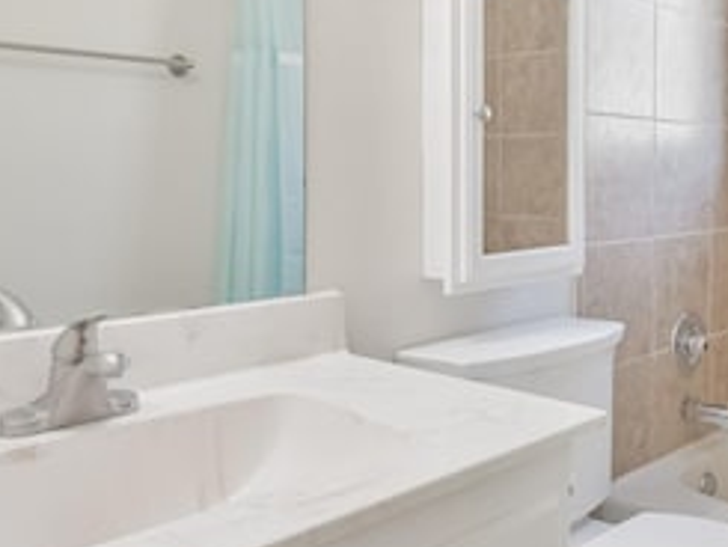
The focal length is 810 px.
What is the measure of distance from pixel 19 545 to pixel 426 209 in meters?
0.74

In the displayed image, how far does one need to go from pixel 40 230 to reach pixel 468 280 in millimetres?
619

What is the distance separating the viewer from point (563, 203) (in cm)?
154

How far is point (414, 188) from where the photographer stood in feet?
4.64

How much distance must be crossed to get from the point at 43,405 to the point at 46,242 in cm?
22

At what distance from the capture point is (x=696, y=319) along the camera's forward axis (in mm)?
1986

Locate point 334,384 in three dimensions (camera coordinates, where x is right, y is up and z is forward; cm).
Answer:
(-2, -14, 111)

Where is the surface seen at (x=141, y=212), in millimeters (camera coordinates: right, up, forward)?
(-280, 89, 1180)

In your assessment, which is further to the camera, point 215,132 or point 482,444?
point 215,132

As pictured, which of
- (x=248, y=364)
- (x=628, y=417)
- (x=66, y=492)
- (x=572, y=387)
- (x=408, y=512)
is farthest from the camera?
(x=628, y=417)

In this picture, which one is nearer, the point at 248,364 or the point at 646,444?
the point at 248,364

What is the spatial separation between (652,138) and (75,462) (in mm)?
1409

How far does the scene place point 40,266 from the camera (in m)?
1.12

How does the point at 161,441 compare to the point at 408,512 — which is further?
the point at 161,441

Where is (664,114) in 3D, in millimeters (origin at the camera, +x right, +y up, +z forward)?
(742, 391, 1857)

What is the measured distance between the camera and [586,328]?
1.51 metres

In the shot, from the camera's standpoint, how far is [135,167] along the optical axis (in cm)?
118

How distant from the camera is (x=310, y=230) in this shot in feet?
4.28

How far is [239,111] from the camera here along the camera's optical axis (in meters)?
1.24

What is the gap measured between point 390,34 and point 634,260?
0.85 metres

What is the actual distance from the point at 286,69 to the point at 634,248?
3.19 feet

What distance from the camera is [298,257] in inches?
51.2

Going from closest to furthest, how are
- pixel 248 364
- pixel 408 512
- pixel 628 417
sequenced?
1. pixel 408 512
2. pixel 248 364
3. pixel 628 417
